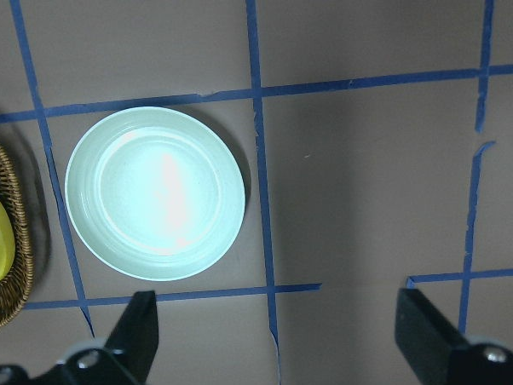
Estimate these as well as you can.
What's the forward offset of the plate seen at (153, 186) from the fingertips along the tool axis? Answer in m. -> Estimated 0.30 meters.
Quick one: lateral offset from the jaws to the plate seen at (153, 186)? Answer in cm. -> Close to 12 centimeters to the left.
